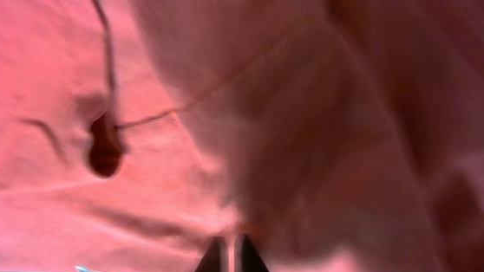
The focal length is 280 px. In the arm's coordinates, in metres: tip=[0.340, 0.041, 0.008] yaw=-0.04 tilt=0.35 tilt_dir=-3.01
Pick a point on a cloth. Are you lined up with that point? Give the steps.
Cloth: pixel (311, 111)
Where the gripper would land: (246, 218)
Gap right in the picture ≈ 0.019 m
Gap up in the picture ≈ 0.047 m
Picture right, in the arm's axes = (cos(yaw), sin(yaw)) = (cos(-0.04), sin(-0.04)) = (0.999, -0.040)
Picture up, in the arm's axes = (-sin(yaw), cos(yaw)) = (0.040, 0.999)
Move = gap right · picture right + gap up · picture up = 0.019 · (0.999, -0.040) + 0.047 · (0.040, 0.999) = (0.021, 0.046) m
New position = tip + move = (0.340, 0.041) + (0.021, 0.046) = (0.361, 0.087) m
Distance to move = √(0.021² + 0.046²) = 0.051 m
Lined up (within 0.02 m)? 0.051 ≥ 0.02, so no
